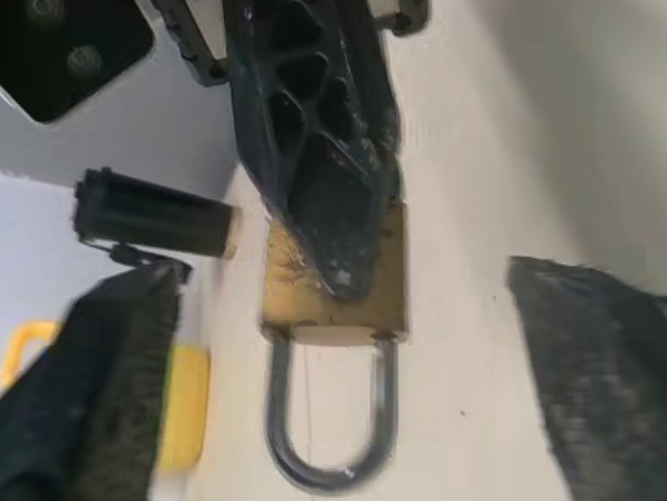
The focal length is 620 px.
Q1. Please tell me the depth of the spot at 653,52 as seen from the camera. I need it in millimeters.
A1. 177 millimeters

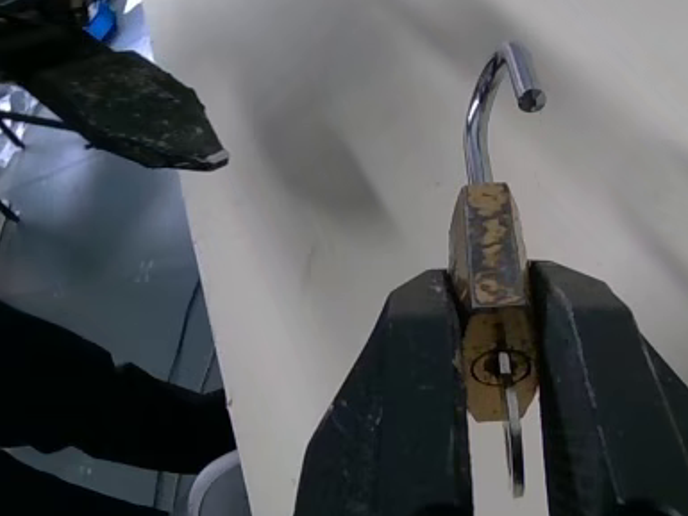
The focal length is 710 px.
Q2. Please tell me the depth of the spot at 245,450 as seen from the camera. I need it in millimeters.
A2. 199 millimeters

